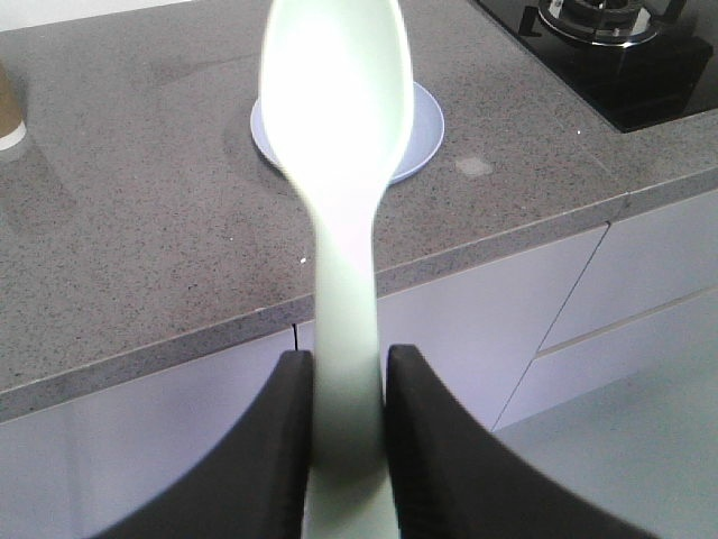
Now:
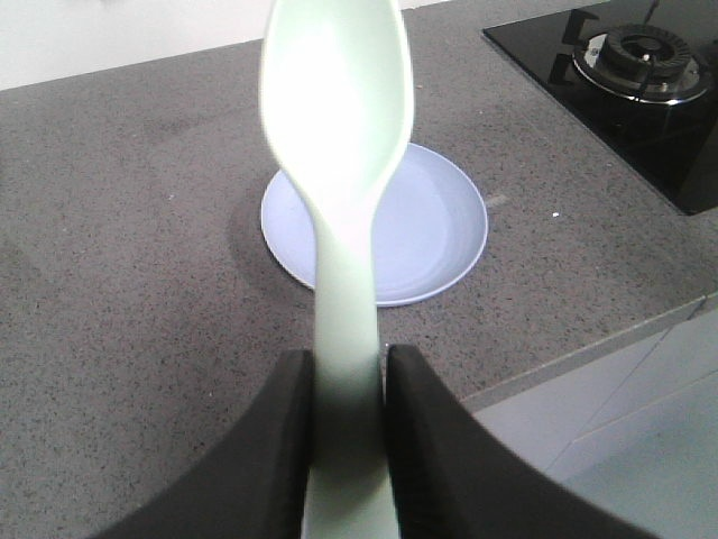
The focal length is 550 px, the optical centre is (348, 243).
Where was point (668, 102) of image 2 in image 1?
[622, 45]
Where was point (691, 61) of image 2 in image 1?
[642, 9]
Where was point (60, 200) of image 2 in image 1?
[80, 111]
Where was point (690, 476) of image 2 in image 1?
[661, 423]
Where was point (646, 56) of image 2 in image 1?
[601, 5]
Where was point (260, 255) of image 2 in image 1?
[249, 155]
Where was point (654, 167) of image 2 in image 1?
[599, 95]
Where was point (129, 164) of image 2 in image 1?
[140, 85]
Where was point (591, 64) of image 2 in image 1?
[555, 15]
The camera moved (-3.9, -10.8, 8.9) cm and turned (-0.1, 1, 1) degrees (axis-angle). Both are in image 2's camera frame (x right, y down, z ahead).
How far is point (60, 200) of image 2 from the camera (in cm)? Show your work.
Same point in image 1: (80, 111)
Lens distortion: small
With the camera's turn undone = (80, 111) rotated by (0.1, -1, -1) degrees = (66, 114)
Shift in y = 114 - 200 = -86 px
Pixels from centre = 114 - 243 = -129 px
Depth = (focal length * move down - pixels from centre * move ahead) / shift = (550 * (-10.8) - (-129) * 8.9) / (-86) = (-5940 - (-1148.1)) / (-86) = -4791.9 / (-86) = 55.7 cm
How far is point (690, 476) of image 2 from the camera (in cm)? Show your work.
Same point in image 1: (661, 423)
Lens distortion: small
With the camera's turn undone = (661, 423) rotated by (0.1, -1, -1) degrees = (651, 415)
Shift in y = 415 - 476 = -61 px
Pixels from centre = 415 - 243 = 172 px
Depth = (focal length * move down - pixels from centre * move ahead) / shift = (550 * (-10.8) - 172 * 8.9) / (-61) = (-5940 - 1530.8) / (-61) = -7470.8 / (-61) = 122.5 cm
